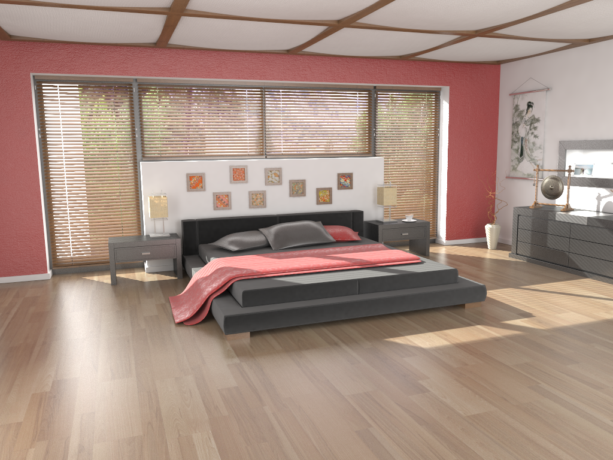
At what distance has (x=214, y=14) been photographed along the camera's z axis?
4.17 metres

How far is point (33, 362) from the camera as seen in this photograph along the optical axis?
3371 mm

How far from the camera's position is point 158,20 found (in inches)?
172

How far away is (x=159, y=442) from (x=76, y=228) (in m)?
3.96

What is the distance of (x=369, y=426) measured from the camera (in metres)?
2.53

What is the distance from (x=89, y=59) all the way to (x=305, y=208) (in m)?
2.82

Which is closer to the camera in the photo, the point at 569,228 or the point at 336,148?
the point at 569,228

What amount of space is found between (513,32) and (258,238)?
3153 millimetres

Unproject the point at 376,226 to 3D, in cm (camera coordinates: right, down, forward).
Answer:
(83, -5, 629)

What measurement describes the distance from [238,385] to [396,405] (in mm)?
887

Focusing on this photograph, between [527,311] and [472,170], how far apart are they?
3.31 m

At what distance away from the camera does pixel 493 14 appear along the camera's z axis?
4126 mm

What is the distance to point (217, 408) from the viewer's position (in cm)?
273

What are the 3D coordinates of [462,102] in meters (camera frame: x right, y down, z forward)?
(2.06, -1.68, 7.01)

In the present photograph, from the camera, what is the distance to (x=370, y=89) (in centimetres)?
677

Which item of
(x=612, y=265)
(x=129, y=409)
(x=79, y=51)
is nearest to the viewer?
(x=129, y=409)

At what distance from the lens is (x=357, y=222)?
6.41 metres

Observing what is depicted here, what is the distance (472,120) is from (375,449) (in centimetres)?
568

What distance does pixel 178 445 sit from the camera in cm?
239

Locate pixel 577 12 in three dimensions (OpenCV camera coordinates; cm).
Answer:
(215, -172, 421)

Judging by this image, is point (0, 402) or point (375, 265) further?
point (375, 265)

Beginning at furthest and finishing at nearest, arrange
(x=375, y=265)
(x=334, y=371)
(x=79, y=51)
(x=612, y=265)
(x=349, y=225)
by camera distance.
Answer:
(x=349, y=225), (x=79, y=51), (x=612, y=265), (x=375, y=265), (x=334, y=371)

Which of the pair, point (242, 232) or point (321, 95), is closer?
point (242, 232)
